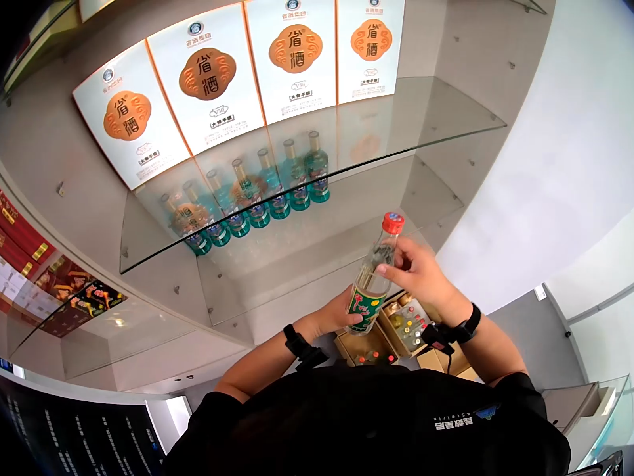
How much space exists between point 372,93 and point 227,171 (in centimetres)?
43.1

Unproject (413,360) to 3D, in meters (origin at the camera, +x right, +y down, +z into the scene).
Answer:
(0.616, 0.805, 1.362)

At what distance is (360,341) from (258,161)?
138.0cm

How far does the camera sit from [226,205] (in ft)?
2.215

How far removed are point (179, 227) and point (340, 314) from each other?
524 mm

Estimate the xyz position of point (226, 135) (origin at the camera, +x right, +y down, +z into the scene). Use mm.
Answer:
(-193, -213, 456)

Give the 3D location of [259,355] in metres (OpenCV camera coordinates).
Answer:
(-0.109, 0.215, 0.405)

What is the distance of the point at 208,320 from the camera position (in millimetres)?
666

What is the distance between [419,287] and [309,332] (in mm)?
230

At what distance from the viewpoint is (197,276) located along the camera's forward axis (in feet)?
2.470

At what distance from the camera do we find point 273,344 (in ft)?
1.415

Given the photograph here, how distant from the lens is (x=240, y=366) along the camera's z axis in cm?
39.2

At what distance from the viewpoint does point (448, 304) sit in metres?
0.323

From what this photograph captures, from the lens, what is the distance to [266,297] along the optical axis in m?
1.189

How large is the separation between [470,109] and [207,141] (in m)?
0.775

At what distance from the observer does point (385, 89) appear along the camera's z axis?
0.525 m

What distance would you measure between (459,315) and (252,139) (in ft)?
1.970

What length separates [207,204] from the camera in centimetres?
65.7

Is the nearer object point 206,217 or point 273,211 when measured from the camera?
point 206,217
